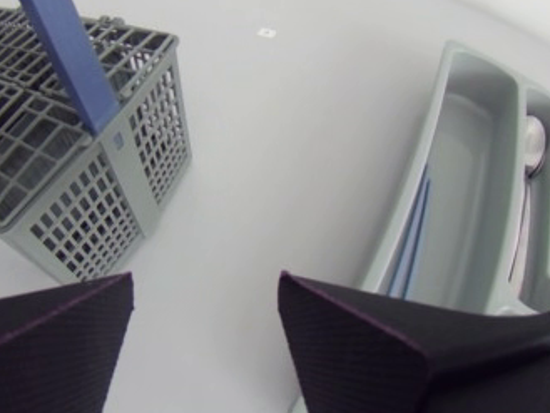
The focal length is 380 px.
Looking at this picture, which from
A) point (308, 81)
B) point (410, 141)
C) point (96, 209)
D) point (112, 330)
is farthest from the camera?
point (308, 81)

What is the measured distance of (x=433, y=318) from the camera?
2.78 inches

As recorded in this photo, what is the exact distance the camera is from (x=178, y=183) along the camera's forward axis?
11.11 inches

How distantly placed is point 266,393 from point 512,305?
6.52 inches

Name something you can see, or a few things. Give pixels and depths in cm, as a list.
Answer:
- organizer (463, 136): 33.4 cm

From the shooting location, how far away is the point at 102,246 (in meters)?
0.209

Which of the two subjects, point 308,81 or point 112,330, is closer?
point 112,330

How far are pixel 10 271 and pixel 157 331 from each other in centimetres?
13.0

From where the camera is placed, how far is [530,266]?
10.31 inches

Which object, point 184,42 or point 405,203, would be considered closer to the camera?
point 405,203

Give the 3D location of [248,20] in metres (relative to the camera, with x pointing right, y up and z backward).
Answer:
(-0.026, 0.221, -0.415)

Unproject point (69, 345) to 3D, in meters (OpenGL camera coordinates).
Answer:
(-0.040, -0.029, -0.065)

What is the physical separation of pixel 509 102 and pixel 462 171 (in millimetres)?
91

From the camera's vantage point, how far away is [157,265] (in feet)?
0.836

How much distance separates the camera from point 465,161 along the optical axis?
12.56 inches

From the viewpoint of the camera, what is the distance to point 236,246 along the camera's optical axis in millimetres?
267

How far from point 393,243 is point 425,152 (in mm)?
75

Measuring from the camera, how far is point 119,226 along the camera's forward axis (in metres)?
0.216
